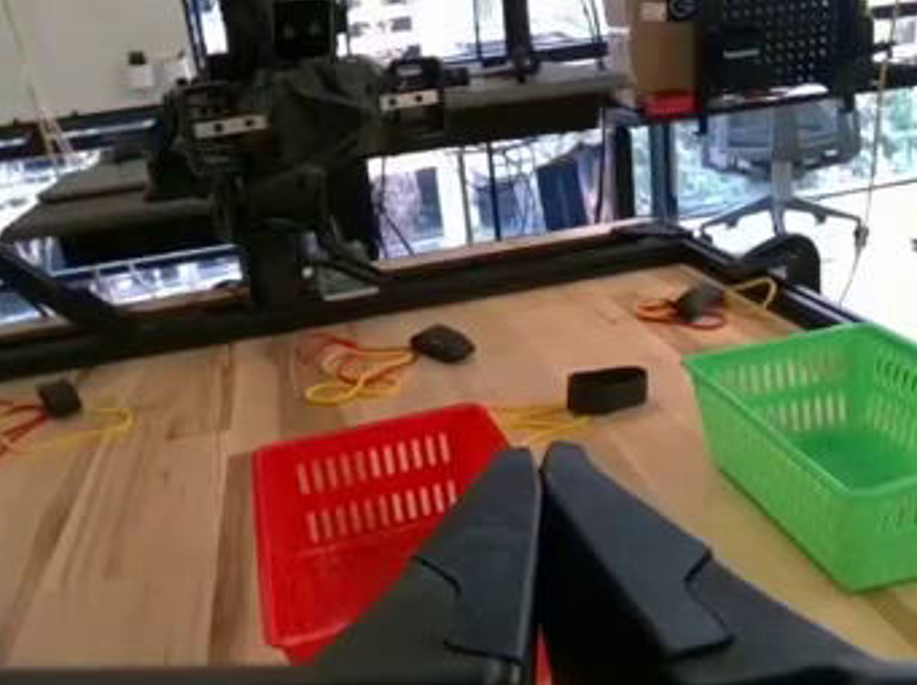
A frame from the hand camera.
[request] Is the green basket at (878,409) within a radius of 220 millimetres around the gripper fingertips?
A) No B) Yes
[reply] A
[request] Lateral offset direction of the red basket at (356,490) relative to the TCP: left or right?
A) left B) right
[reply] A
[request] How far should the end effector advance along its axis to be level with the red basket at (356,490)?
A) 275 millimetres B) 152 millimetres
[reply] A
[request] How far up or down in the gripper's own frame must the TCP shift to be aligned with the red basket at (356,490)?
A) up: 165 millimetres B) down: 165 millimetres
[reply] B
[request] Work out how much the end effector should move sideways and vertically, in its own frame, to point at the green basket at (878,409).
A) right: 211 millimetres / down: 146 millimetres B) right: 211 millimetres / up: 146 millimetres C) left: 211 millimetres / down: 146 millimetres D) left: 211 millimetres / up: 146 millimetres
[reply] A
